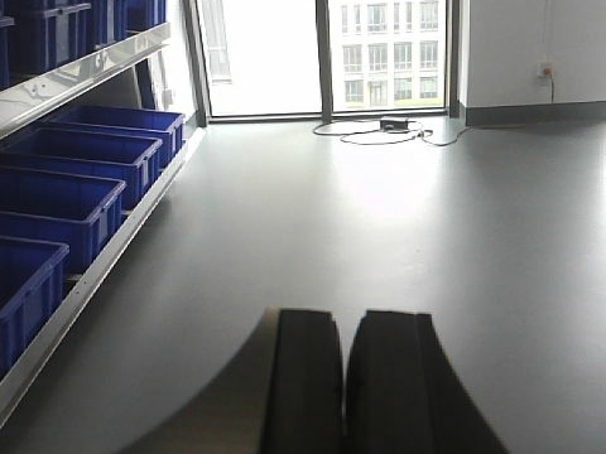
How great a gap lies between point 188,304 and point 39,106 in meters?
0.732

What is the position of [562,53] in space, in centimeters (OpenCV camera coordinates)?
(135.2, -90.6, 321.2)

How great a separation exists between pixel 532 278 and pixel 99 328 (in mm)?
1352

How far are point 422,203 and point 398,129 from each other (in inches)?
39.13

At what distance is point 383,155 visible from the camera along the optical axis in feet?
10.320

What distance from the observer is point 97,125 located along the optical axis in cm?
251.8

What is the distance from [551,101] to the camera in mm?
3307

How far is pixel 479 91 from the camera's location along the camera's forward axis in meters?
3.292

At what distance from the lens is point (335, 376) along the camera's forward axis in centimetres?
10.1

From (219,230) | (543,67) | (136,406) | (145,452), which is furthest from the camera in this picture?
(543,67)

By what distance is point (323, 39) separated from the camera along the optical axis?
349.3 cm

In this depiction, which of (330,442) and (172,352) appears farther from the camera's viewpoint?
(172,352)

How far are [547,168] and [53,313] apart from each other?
2.147 metres

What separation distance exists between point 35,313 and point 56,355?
0.400 metres

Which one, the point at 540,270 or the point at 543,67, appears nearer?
the point at 540,270

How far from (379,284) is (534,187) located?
39.71 inches

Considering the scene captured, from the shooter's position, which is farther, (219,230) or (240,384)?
(219,230)

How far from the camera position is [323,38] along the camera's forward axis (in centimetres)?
348.9

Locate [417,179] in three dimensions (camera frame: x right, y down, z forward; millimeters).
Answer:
(518, -216, 2810)

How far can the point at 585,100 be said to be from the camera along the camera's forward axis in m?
3.295

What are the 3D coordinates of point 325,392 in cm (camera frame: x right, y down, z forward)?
(0.3, 2.5, 9.6)

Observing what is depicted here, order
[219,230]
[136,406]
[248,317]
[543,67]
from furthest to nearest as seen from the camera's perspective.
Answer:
[543,67]
[219,230]
[248,317]
[136,406]

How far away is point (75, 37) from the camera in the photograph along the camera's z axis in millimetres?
1907
